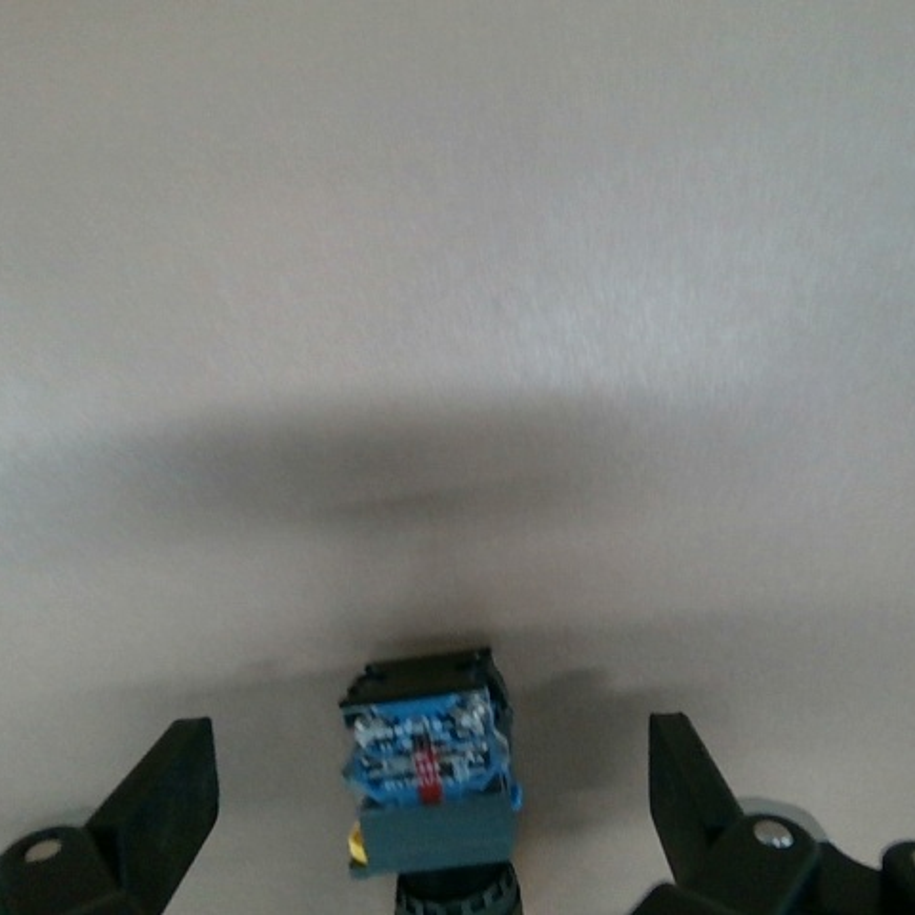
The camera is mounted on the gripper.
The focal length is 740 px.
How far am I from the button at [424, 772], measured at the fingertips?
12 millimeters
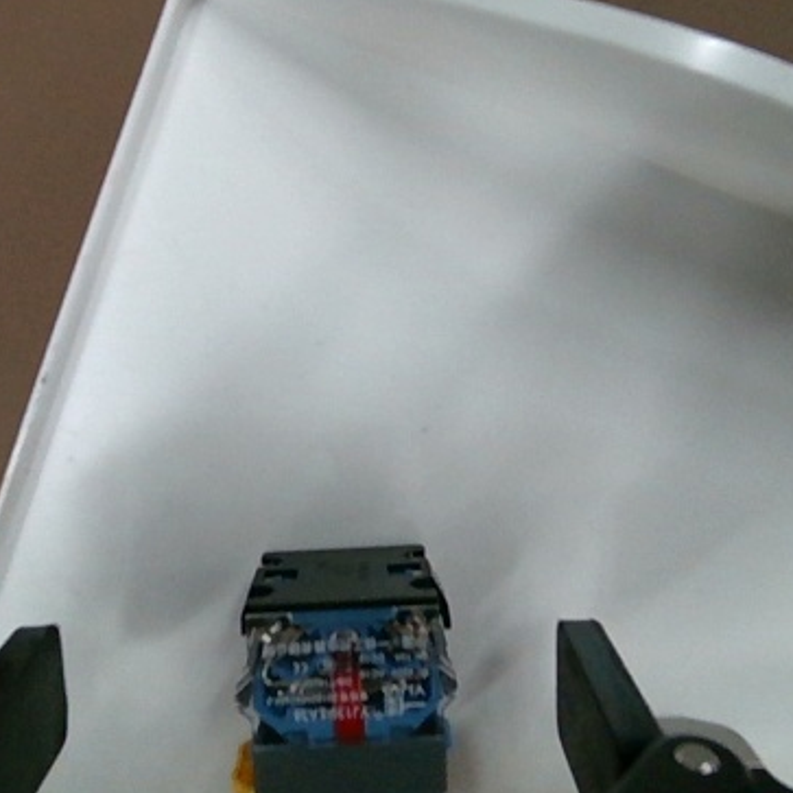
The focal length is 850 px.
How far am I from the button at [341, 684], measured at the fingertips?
16 millimeters
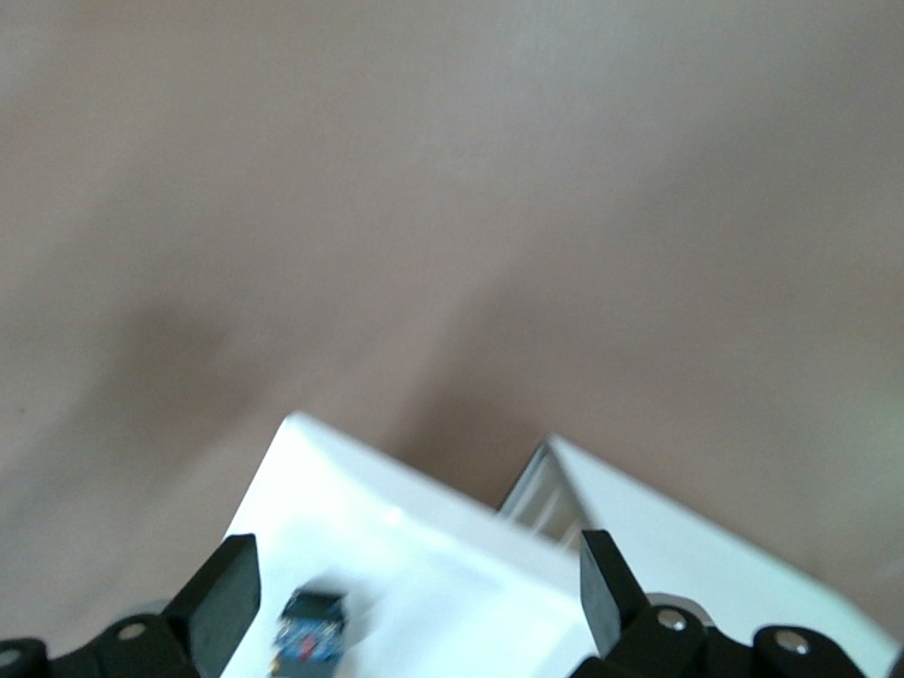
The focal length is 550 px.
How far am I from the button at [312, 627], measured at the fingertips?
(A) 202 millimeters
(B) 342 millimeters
(A)
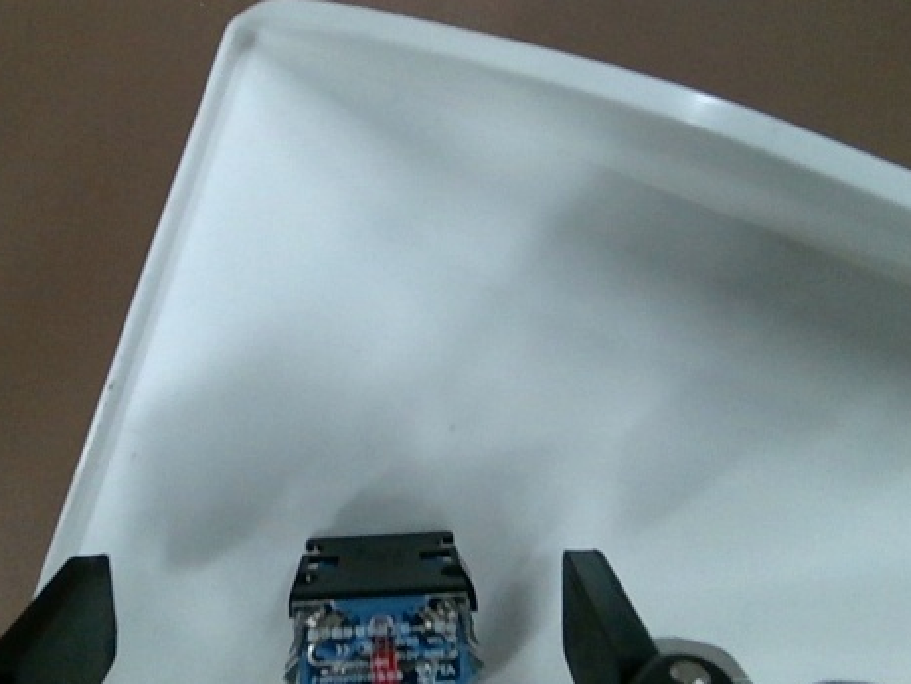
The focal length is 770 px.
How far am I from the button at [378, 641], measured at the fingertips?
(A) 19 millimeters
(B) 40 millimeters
(A)
